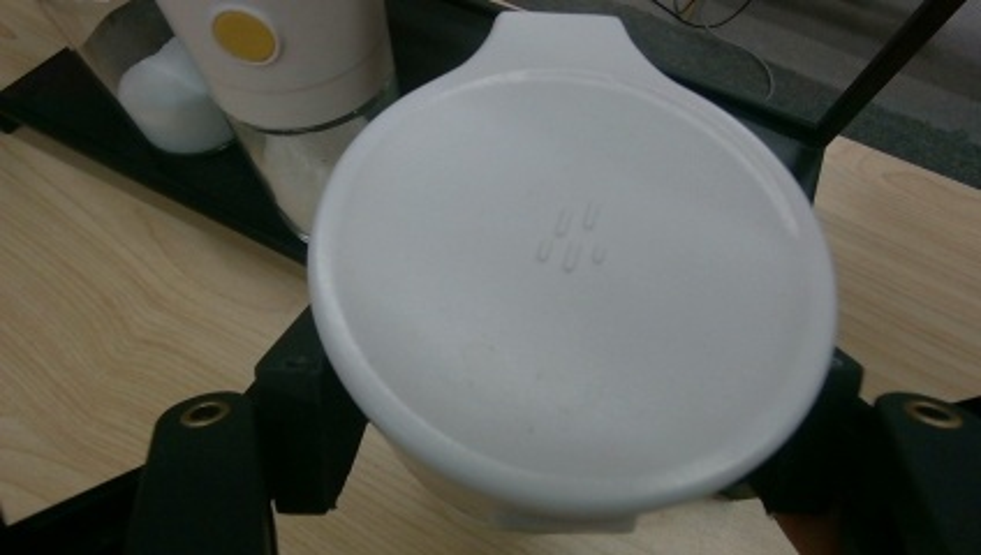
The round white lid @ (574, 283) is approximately 7.0 cm in width.
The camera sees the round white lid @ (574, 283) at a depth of 6.8 cm.
